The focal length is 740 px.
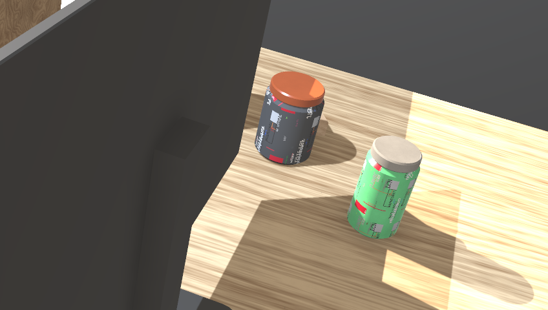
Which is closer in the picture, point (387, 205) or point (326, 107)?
point (387, 205)

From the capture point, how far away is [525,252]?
40.23 inches

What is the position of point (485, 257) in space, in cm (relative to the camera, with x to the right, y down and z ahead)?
(28.6, 13.8, 99.4)

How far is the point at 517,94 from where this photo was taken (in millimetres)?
1427

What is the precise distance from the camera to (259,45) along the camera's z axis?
2.733 ft

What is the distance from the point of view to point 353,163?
1.119 m

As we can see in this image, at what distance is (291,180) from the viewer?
1.049 meters

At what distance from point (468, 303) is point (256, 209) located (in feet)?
0.965

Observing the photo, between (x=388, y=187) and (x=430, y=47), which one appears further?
(x=430, y=47)

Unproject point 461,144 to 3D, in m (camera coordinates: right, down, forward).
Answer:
(0.315, -0.018, 1.234)

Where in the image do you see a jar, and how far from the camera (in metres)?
(384, 186), 0.924 metres

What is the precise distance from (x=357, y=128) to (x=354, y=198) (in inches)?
10.11

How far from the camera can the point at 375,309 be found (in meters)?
0.869

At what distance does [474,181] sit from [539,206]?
103 mm

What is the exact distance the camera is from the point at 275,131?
1045 millimetres

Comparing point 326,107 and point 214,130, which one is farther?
point 326,107

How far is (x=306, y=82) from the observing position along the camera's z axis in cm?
105.4

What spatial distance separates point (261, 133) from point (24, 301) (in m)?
0.675
